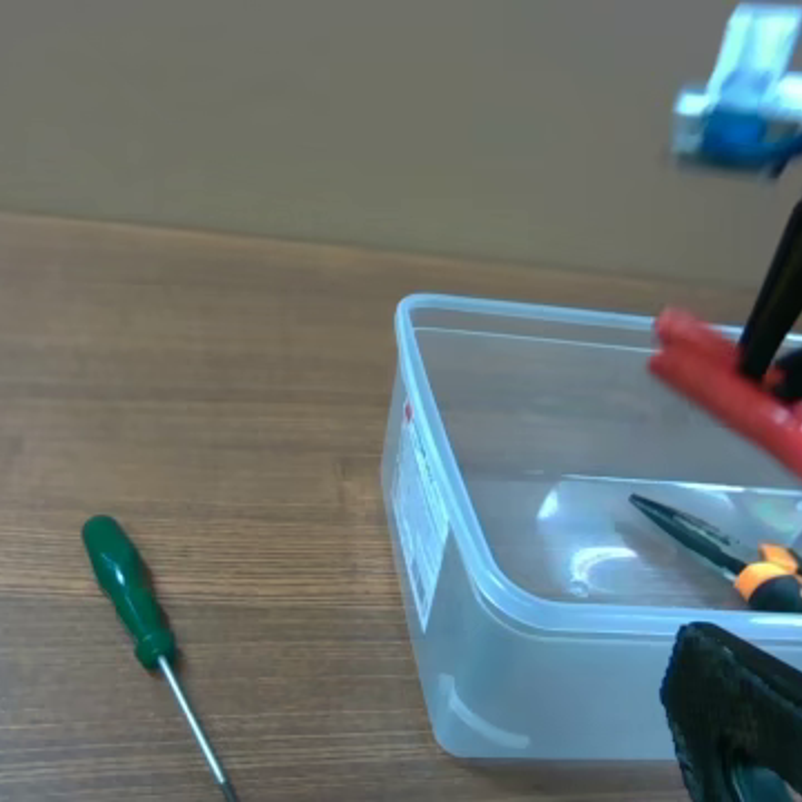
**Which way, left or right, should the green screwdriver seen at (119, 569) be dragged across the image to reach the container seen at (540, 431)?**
right

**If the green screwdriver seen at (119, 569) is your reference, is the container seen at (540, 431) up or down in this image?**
up

